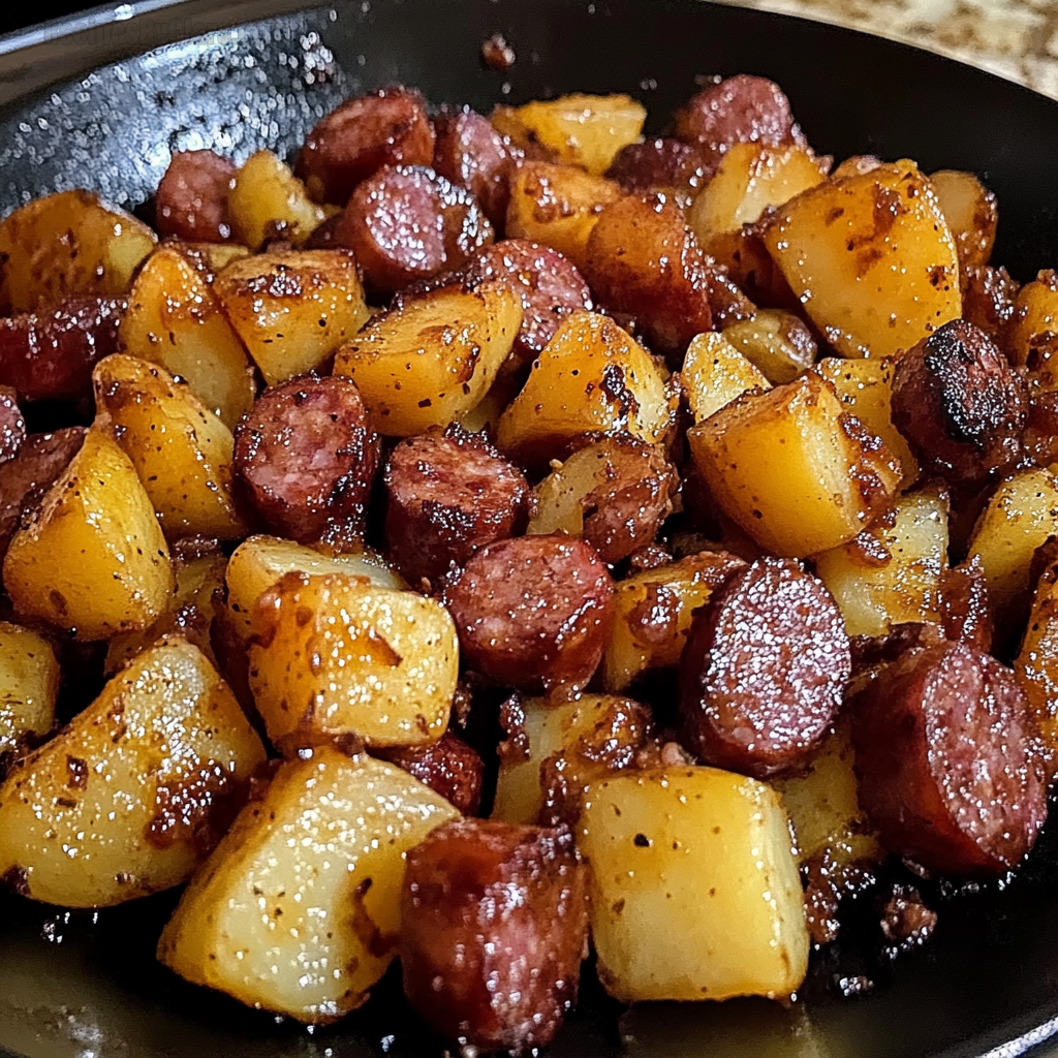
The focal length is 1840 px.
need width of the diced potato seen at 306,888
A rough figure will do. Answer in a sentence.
In reality, the diced potato seen at 306,888 is 34 mm wide.
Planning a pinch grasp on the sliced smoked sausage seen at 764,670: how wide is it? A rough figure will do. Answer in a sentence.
A gripper closing on the sliced smoked sausage seen at 764,670 needs an opening of about 28 mm.
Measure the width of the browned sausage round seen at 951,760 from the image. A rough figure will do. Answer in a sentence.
From the image, the width of the browned sausage round seen at 951,760 is estimated at 29 mm.
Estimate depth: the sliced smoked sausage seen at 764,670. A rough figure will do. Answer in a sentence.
The sliced smoked sausage seen at 764,670 is at a depth of 233 mm.
